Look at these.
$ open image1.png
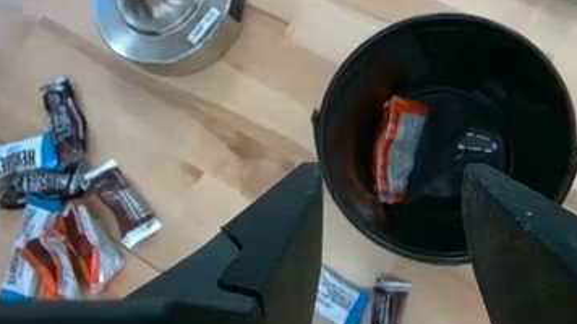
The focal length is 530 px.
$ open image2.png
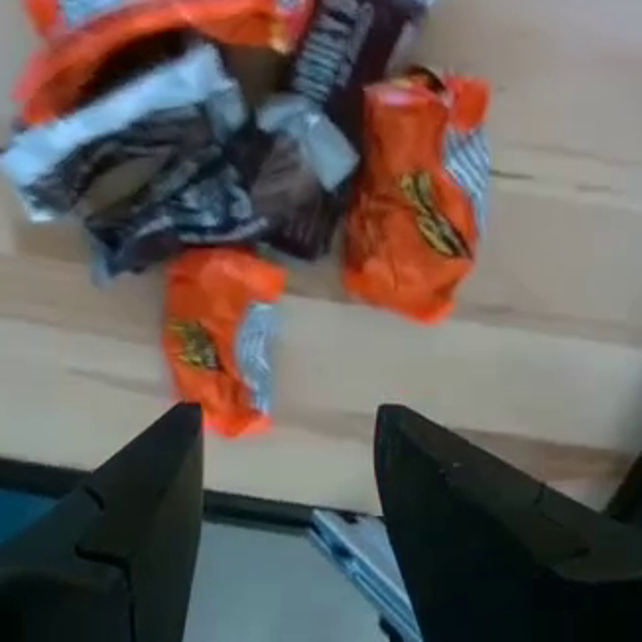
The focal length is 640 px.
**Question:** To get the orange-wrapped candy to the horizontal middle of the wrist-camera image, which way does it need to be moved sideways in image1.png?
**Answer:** Left.

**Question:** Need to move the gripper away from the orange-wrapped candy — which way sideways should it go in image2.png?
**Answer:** Right.

